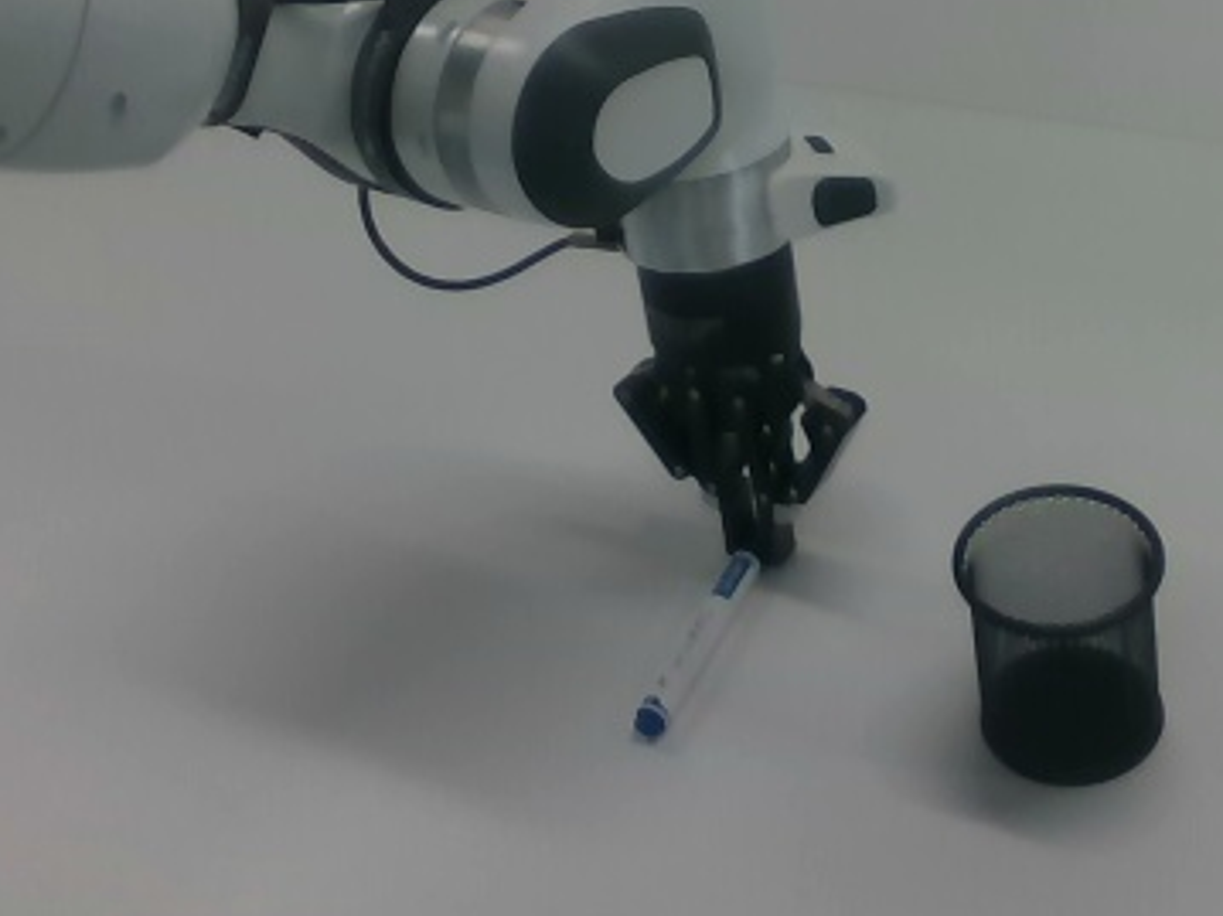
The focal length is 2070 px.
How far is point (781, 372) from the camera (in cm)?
97.7
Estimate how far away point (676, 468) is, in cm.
103.6
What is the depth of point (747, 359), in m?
0.963
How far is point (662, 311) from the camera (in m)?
0.961
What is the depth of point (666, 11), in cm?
86.3
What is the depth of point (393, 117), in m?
0.859
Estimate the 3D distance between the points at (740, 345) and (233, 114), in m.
0.258
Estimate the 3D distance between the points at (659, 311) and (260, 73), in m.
0.223
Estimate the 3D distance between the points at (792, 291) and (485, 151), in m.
0.203
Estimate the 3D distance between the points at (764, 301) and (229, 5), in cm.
34.3
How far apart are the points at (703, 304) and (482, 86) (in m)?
0.175
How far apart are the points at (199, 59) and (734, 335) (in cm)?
34.9
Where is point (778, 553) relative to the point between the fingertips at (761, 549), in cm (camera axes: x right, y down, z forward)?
0.9, -0.1, -1.5
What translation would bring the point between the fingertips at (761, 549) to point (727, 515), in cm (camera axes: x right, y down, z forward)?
-1.7, -2.0, -1.5
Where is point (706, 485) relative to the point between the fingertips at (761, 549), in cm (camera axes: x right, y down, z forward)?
-2.7, -3.6, -1.9
